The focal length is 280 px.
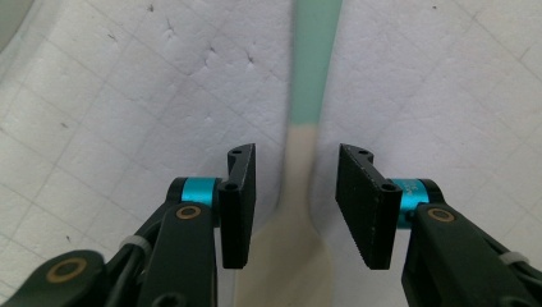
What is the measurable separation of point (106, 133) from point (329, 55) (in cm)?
8.9

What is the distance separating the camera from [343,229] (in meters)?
0.12

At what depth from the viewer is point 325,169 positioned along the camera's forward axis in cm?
11.0

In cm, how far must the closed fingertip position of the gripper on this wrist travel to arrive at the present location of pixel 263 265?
4.2

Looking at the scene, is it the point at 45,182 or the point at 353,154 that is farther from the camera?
the point at 45,182

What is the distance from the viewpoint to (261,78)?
10.3 cm

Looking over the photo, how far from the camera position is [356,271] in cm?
12.0

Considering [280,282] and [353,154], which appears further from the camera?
[280,282]

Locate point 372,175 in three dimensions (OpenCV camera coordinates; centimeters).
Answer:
(2.7, 0.6, 7.3)

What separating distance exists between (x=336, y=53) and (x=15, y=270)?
0.16m

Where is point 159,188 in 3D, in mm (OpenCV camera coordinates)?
(-45, 14, 111)

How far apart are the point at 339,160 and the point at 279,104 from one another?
0.03 m

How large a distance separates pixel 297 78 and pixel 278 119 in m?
0.02

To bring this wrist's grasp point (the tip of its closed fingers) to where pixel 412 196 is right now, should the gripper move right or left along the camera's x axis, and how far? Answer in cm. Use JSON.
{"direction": "right", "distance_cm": 2.8}

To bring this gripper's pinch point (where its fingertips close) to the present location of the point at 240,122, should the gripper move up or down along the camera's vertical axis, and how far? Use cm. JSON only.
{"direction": "up", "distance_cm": 1.9}

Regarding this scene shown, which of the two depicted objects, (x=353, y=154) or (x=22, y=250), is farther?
(x=22, y=250)

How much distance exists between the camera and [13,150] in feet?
0.35

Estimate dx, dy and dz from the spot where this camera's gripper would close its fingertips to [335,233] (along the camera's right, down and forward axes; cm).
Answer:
(1.7, 2.6, 0.2)

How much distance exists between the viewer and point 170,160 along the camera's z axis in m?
0.11

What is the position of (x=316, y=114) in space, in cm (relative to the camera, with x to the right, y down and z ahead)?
(1.7, -1.5, 10.4)

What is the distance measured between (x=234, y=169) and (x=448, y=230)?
5.3cm

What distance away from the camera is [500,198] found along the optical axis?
4.48 inches

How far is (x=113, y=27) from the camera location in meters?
0.10

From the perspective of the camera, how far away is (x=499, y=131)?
108 mm

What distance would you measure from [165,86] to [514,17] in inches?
5.07
